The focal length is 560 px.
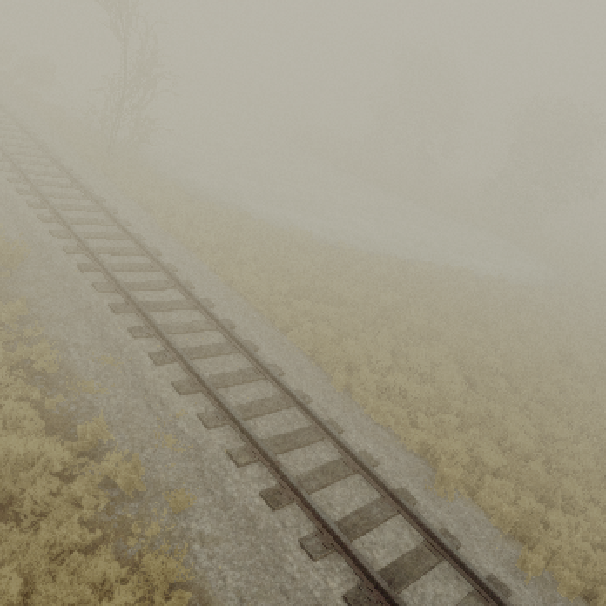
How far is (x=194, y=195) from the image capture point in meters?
25.3

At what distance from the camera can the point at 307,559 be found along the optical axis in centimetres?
870

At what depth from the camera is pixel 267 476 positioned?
9.95 m

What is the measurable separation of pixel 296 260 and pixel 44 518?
13.6 m

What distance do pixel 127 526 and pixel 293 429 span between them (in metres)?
3.34

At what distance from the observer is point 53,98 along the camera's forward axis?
3432cm

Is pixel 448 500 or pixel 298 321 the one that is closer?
pixel 448 500

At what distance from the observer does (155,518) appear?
353 inches

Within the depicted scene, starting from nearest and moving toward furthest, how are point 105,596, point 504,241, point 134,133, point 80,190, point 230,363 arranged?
point 105,596 < point 230,363 < point 80,190 < point 134,133 < point 504,241

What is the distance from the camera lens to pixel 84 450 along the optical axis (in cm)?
983

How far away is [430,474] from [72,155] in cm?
1875

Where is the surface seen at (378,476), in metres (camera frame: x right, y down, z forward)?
(1.41, 2.94, 10.34)

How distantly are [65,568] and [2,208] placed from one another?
11.5 metres

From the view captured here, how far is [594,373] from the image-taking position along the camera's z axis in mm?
19742

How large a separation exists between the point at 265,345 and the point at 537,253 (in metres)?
32.1

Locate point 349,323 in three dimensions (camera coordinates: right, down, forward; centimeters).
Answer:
(142, 48, 1640)

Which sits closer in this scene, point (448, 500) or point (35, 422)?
point (35, 422)

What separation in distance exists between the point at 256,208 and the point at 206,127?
62.6 feet

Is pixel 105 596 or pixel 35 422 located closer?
pixel 105 596

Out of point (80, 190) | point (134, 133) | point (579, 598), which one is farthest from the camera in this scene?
point (134, 133)
